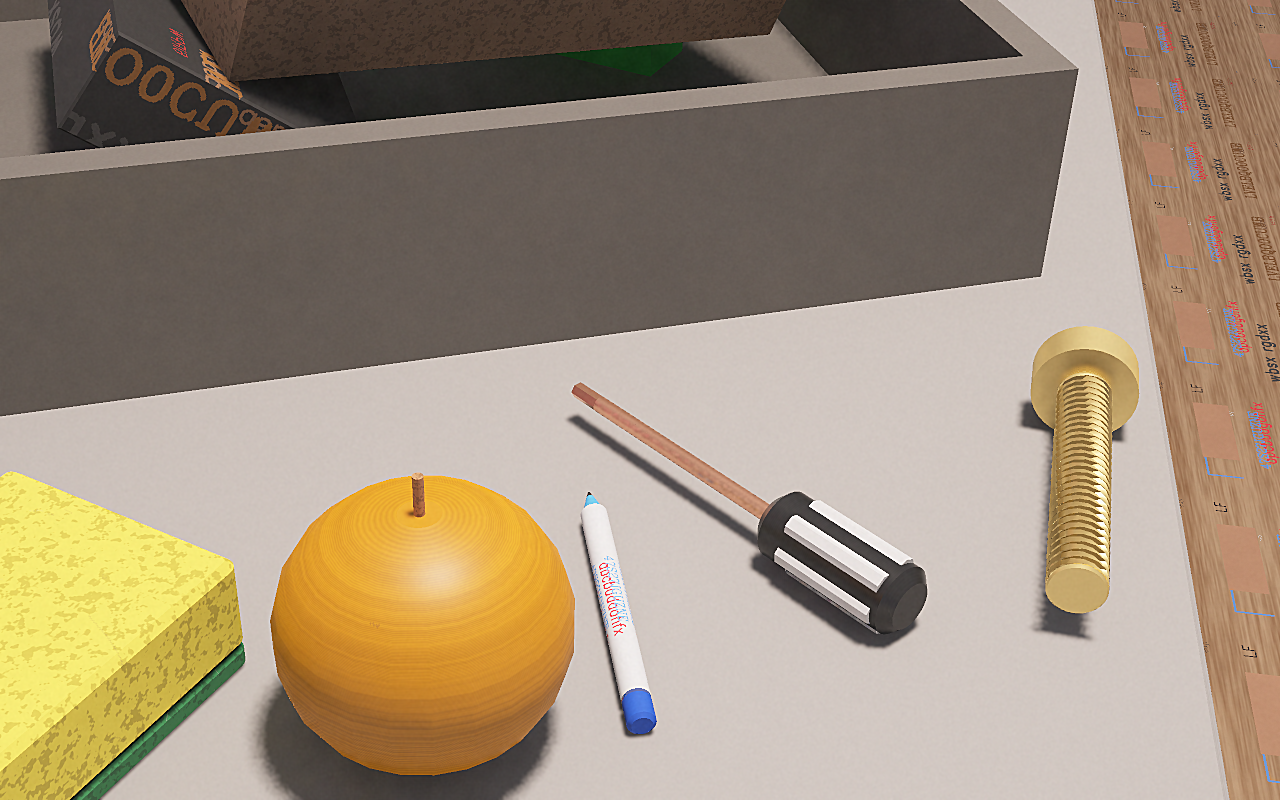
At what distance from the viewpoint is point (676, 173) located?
53.8 cm

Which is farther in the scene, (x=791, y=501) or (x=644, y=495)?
(x=644, y=495)

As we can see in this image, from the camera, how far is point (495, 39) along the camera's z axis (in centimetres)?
60.6

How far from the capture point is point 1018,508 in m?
0.497

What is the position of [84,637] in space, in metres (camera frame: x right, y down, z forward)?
(-0.122, 0.052, 0.395)

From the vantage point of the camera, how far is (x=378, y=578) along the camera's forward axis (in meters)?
0.374

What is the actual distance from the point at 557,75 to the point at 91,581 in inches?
14.24

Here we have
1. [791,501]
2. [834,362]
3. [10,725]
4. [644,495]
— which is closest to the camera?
[10,725]

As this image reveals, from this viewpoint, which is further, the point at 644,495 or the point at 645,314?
the point at 645,314

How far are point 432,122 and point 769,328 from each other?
12.8 centimetres

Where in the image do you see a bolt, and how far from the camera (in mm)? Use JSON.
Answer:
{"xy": [1083, 421], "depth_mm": 494}

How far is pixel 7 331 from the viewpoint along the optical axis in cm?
50.4

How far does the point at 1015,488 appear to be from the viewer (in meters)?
0.504

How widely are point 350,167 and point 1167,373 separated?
168.8cm

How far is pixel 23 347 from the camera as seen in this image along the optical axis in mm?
508

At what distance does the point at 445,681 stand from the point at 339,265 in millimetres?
185

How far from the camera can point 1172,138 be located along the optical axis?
8.384 ft

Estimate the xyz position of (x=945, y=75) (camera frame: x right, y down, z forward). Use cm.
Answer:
(9.4, -10.0, 55.2)
